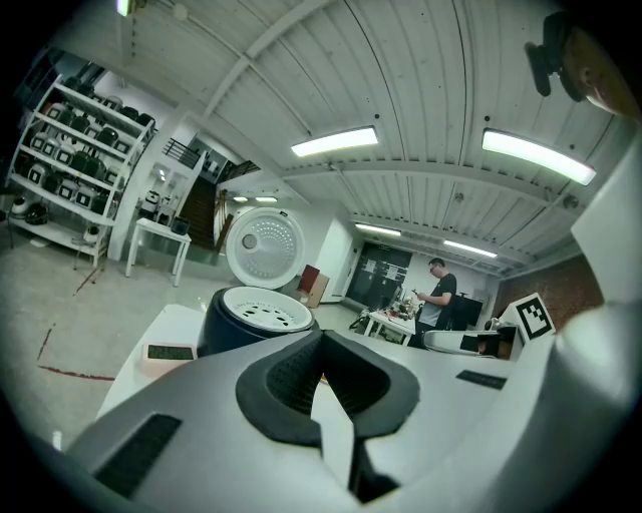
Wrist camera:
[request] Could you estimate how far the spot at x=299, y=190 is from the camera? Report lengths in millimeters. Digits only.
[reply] 3993
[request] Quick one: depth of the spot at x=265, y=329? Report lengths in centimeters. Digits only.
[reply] 24.2
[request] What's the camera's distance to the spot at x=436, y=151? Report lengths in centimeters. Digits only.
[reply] 137.4
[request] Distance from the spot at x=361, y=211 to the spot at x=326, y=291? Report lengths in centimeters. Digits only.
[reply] 243.0
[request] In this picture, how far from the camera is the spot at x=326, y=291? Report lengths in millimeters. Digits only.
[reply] 4298
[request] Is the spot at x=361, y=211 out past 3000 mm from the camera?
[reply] Yes
